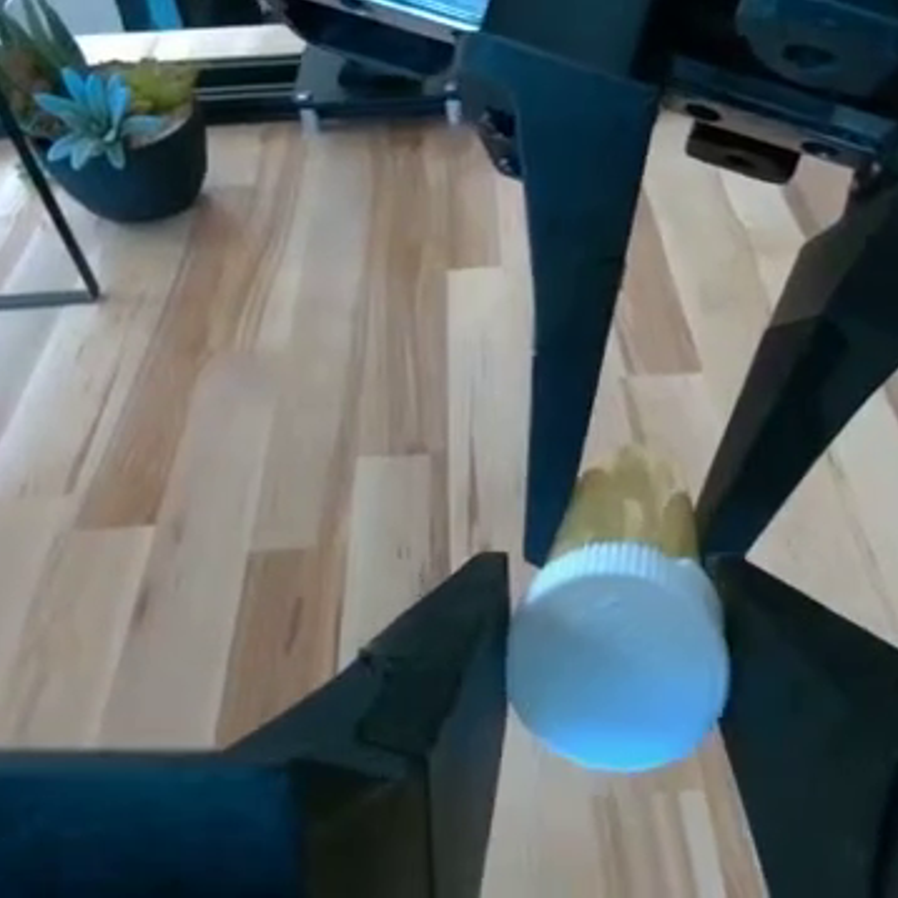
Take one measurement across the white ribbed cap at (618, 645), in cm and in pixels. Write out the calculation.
Actual size: about 2.6 cm
Edge pixels: (618, 543), (618, 771)
Apparent size = 771 - 543 = 228 px
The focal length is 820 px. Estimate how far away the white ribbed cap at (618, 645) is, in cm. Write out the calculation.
Distance = focal length * actual size / apparent size = 820 * 2.6 / 228 = 9.4 cm
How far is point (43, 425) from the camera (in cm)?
40.7
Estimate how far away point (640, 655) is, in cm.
8.9
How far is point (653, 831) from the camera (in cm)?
27.6
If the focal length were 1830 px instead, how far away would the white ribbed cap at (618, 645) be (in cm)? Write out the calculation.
Distance = focal length * actual size / apparent size = 1830 * 2.6 / 228 = 20.9 cm
